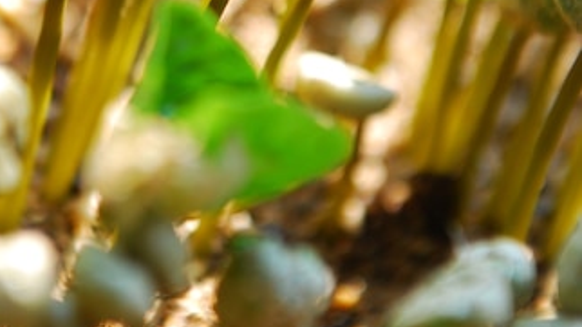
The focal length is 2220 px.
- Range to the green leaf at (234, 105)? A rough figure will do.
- Approx. 18 cm
